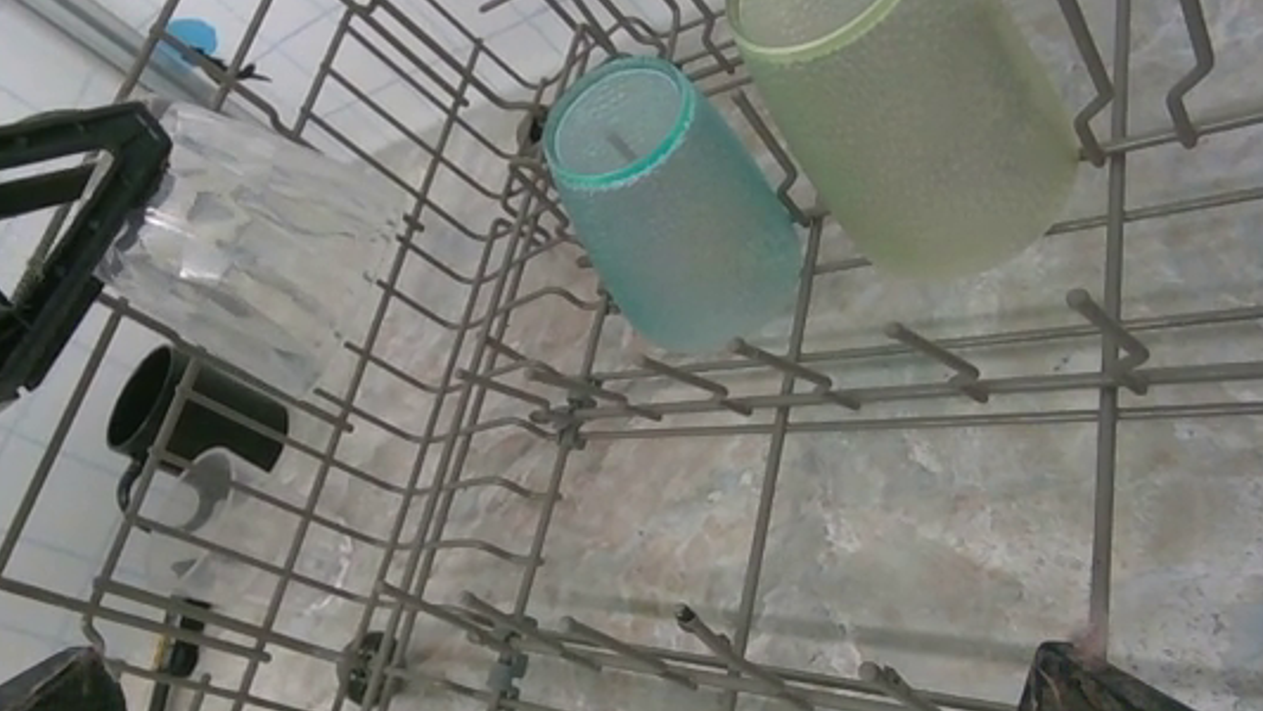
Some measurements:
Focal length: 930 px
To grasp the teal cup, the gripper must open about 6.6 cm.
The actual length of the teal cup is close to 11.3 cm.
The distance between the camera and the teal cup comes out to 30.6 cm.
